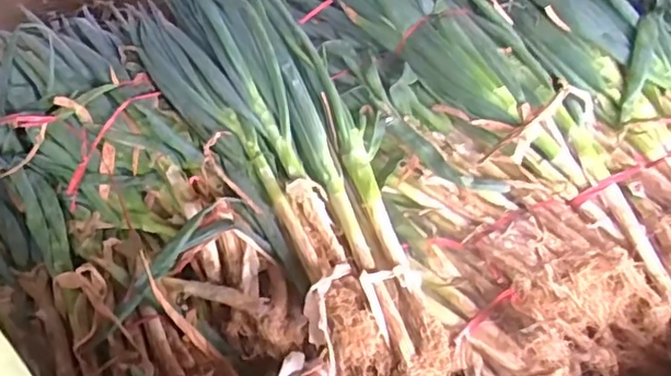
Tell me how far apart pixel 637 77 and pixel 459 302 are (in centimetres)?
66.3

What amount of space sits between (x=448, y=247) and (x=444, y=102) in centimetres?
30.0

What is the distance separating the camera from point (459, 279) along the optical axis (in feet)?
3.537

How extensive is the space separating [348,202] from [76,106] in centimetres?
58.2

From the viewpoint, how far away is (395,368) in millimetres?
940

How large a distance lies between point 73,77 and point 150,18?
0.710ft

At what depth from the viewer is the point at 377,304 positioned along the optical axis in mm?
952

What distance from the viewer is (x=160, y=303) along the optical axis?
92.6 cm

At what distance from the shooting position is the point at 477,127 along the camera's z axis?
119.5cm

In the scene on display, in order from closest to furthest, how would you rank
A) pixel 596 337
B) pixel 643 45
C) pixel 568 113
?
1. pixel 596 337
2. pixel 568 113
3. pixel 643 45

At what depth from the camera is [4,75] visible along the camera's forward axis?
1.314 meters

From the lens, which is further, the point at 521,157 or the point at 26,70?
the point at 26,70

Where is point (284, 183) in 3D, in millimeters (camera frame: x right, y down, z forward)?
(-90, -9, 1057)

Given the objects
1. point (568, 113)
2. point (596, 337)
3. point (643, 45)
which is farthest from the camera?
point (643, 45)

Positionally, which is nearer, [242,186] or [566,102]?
[242,186]

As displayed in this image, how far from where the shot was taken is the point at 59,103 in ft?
3.905

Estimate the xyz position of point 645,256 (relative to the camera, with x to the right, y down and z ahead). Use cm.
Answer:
(52.0, 11.4, 107.9)

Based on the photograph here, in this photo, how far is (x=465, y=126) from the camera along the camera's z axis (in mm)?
1218

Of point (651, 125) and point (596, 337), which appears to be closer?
point (596, 337)

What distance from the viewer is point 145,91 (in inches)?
48.49

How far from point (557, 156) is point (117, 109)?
847 millimetres

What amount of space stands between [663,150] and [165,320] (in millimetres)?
1012

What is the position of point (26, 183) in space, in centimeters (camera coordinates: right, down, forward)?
(-59.6, -0.9, 114.6)
